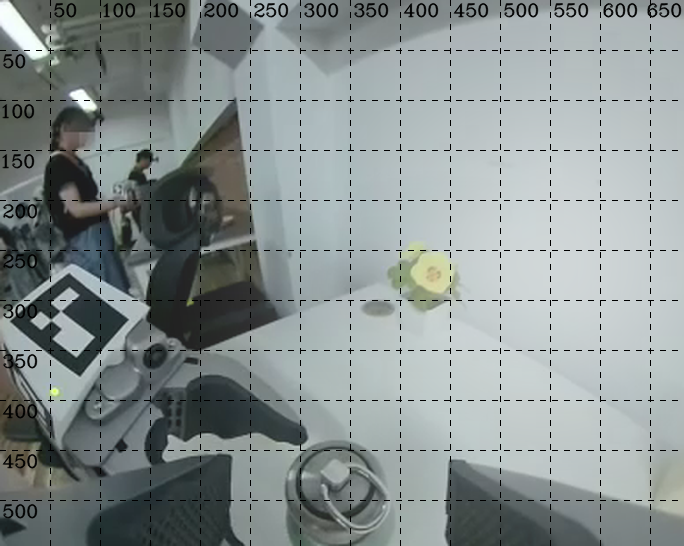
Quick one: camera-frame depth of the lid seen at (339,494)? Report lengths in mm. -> 102 millimetres.
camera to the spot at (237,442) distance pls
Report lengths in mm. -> 261 millimetres.
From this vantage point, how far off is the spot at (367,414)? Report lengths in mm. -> 300 millimetres.
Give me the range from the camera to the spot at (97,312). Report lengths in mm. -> 124 millimetres.
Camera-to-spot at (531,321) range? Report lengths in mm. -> 465 millimetres.
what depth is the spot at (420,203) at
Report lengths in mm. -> 648 millimetres.
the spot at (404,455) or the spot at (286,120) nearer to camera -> The spot at (404,455).
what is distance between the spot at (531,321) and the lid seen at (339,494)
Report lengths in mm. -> 528 millimetres.
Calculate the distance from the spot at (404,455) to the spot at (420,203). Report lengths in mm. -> 561 millimetres.
